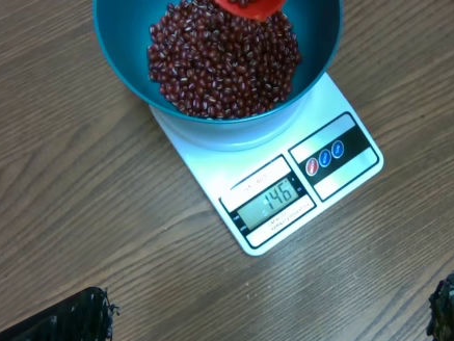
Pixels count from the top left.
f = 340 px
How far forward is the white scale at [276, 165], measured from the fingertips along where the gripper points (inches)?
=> 7.9 in.
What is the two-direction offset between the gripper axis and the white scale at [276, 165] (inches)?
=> Right by 0.1 in, down by 1.6 in.
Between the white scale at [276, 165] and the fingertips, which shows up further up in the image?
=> The white scale at [276, 165].
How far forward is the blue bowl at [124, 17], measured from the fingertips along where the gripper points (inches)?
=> 8.0 in.
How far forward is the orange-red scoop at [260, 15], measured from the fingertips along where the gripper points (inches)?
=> 6.0 in.
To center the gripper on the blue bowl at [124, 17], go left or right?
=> Left.
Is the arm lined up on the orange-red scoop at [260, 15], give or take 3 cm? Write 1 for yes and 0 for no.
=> 0
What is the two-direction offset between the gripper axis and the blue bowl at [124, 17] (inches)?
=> Left by 4.3 in, up by 3.0 in.
